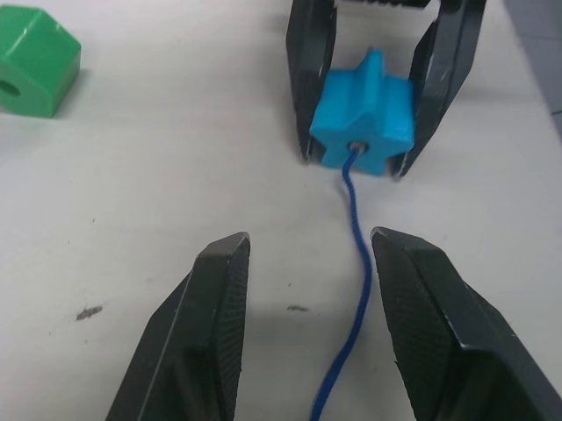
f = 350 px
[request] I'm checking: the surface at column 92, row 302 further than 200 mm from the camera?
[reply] No
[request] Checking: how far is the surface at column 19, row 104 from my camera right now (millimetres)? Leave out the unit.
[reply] 135
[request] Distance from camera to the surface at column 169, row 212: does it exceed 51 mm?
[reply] Yes
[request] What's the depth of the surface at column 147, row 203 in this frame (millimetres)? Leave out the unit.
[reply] 120
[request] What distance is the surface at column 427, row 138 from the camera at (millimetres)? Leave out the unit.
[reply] 113
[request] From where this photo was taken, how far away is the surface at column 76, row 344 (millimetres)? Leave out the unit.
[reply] 98
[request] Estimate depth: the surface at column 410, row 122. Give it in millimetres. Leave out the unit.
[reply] 110
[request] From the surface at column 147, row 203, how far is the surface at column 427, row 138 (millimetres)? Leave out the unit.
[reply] 97
